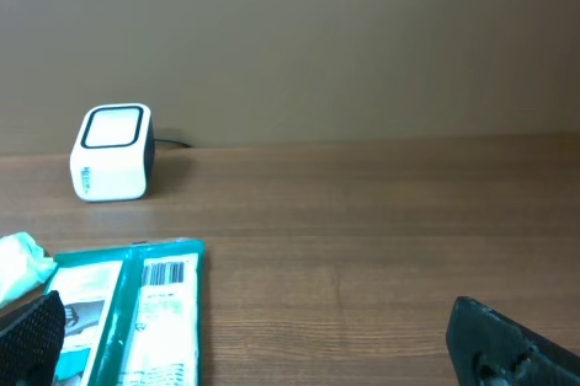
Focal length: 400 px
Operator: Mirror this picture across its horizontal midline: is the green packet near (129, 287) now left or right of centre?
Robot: Left.
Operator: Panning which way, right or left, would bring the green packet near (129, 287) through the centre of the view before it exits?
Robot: Left.
